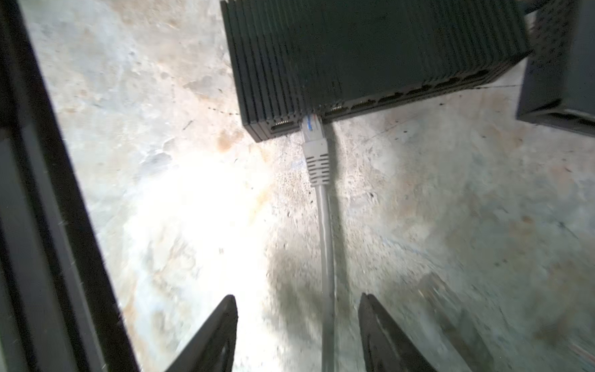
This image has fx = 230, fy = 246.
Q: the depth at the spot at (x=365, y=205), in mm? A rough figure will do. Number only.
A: 128
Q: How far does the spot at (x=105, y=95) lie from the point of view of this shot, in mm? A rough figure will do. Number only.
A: 147
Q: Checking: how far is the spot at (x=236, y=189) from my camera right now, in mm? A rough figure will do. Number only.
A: 135
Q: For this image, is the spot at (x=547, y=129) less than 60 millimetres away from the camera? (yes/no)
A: No
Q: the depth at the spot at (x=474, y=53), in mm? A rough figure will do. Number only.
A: 108
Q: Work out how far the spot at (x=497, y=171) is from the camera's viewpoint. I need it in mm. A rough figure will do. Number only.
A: 124
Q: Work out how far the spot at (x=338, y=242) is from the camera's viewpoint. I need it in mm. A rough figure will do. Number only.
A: 128
